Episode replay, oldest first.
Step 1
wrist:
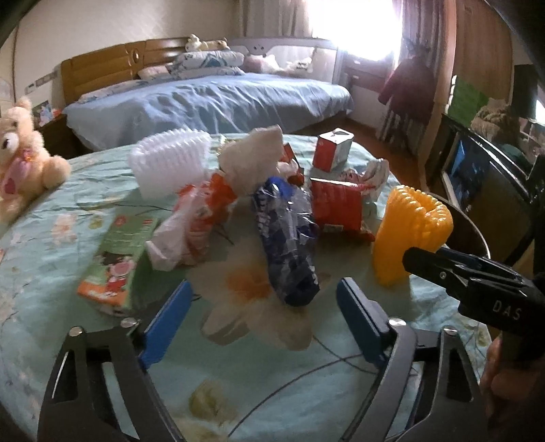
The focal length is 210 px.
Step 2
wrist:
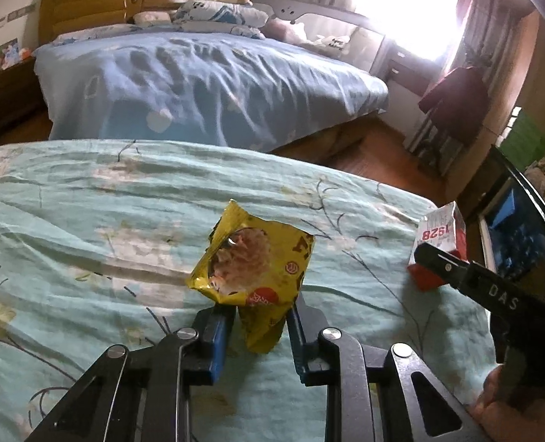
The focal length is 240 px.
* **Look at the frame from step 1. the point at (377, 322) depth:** 0.067 m
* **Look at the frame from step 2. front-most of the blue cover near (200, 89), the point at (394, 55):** the blue cover near (200, 89)
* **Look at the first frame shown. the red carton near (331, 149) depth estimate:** 0.269 m
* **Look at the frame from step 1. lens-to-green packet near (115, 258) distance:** 0.129 m
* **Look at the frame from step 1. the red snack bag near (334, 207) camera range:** 0.169 m
